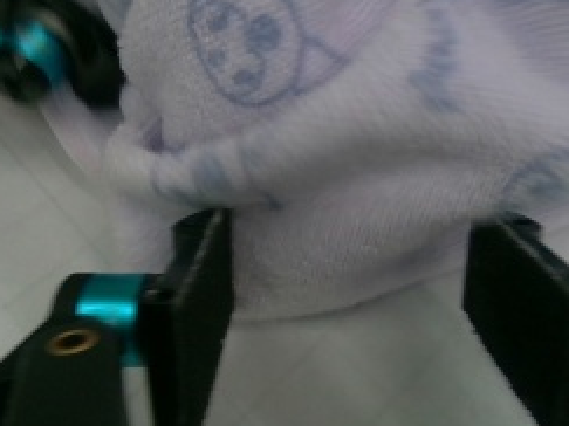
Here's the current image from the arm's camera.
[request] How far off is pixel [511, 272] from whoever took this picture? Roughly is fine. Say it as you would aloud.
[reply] Seventy-six millimetres
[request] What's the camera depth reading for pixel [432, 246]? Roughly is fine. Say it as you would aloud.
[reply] Ninety-one millimetres
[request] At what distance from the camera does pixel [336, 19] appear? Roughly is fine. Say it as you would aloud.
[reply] Seventy-six millimetres
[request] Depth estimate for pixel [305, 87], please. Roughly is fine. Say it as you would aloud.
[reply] Seventy-six millimetres
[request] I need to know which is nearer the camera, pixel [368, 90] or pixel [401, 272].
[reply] Pixel [368, 90]
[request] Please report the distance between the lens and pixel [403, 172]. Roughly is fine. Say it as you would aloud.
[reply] Eighty-one millimetres
